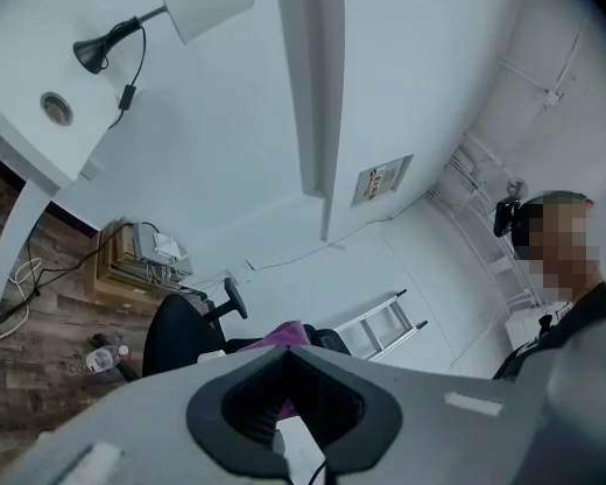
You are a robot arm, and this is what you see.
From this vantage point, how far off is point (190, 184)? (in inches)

30.2 in

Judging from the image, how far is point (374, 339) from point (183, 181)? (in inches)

67.1 in

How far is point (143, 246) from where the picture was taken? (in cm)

63.0 cm

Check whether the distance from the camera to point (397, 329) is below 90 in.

yes

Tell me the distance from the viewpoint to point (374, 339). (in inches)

50.7 in

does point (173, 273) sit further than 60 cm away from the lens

yes

